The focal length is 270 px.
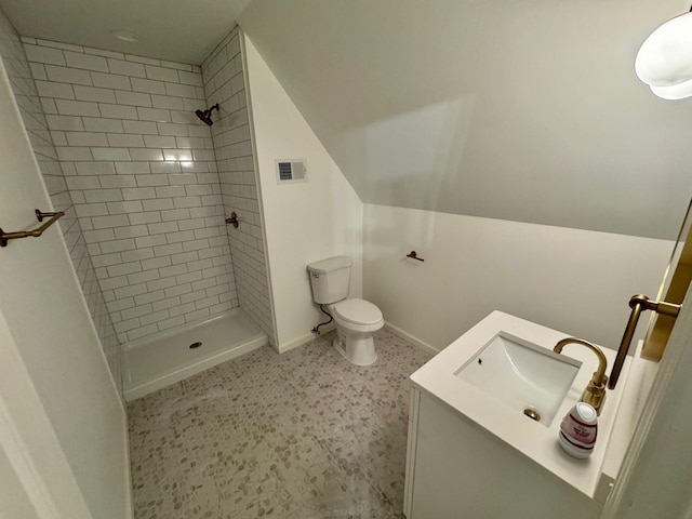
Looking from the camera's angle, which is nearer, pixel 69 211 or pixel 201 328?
pixel 69 211

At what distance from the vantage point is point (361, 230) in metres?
2.43

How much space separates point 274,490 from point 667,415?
149 centimetres

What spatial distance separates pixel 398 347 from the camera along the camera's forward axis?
7.34 ft

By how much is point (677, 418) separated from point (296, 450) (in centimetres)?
155

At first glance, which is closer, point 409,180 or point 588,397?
point 588,397

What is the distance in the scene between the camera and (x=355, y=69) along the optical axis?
130 centimetres

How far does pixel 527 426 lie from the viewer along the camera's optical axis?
0.78 m

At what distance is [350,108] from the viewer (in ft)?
5.04

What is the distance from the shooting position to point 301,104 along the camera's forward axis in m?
1.76

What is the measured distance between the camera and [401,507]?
1189mm

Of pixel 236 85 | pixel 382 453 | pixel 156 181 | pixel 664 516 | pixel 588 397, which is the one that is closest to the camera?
pixel 664 516

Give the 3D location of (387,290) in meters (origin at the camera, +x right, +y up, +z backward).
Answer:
(0.36, -0.27, -2.38)

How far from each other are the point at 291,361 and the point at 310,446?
0.71 metres

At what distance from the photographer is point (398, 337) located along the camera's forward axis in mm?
2359

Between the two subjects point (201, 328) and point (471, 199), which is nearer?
point (471, 199)

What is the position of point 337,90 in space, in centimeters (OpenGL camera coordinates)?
(-4, 91, -147)

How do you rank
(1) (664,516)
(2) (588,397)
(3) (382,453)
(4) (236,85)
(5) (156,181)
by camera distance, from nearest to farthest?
(1) (664,516), (2) (588,397), (3) (382,453), (4) (236,85), (5) (156,181)

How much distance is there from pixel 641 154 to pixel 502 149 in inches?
17.2

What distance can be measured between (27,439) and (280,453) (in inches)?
45.8

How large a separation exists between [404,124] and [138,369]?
2.36 m

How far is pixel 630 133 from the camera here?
0.89 meters

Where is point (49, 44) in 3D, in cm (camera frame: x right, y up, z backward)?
(-173, 125, -160)
